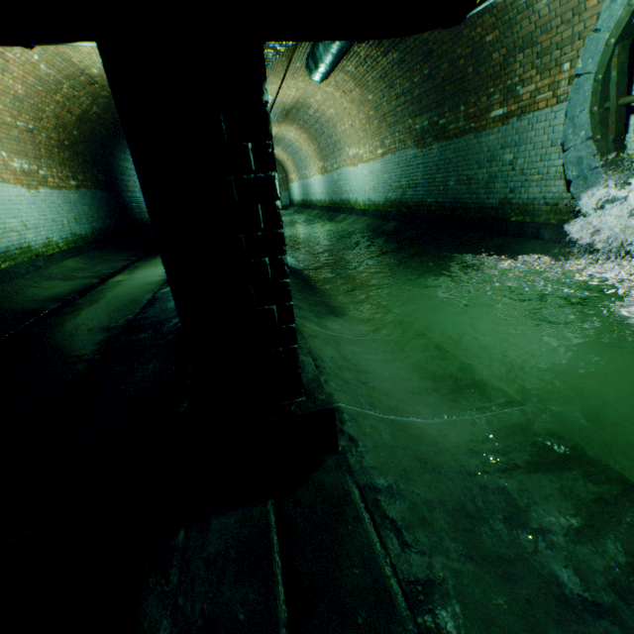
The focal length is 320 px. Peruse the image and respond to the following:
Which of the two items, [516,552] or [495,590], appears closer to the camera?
[495,590]

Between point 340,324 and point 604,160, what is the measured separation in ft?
12.6

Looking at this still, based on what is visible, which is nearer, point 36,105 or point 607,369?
point 607,369

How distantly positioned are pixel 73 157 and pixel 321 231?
8.53 meters

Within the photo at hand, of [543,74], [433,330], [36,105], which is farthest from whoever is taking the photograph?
[36,105]

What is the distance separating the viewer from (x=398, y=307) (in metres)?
4.25

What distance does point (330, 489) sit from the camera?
123 centimetres

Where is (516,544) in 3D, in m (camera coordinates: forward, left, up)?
(1.20, -0.76, -0.86)

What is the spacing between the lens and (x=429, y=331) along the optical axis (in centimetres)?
350

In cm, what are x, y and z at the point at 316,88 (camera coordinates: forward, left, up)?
(1068, 2, 769)

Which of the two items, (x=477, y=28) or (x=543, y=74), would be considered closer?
(x=543, y=74)

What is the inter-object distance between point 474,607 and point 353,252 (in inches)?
304

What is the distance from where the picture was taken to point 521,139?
17.1 feet

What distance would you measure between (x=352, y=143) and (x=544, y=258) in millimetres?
9559

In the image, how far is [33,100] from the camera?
24.5ft

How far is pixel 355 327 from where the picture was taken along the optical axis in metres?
3.33

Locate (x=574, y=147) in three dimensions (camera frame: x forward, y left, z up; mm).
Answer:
(4180, -3389, 2240)

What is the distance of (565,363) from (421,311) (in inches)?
64.2

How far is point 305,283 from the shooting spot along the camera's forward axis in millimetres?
4918

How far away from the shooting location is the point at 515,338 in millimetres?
3170

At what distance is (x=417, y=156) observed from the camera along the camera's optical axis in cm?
816

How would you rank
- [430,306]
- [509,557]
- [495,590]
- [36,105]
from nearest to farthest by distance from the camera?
[495,590] < [509,557] < [430,306] < [36,105]

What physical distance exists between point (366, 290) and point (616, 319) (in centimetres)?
295
